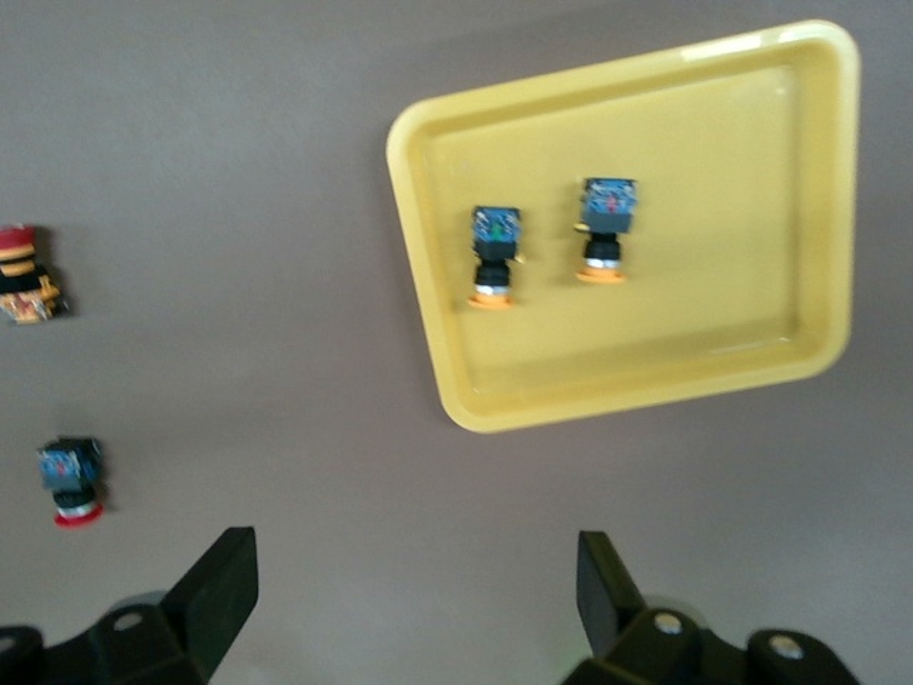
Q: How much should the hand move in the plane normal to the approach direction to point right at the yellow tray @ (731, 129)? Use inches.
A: Shift 8.6 in right and 7.6 in up.
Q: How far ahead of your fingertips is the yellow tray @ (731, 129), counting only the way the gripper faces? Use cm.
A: About 27.4 cm along the axis.
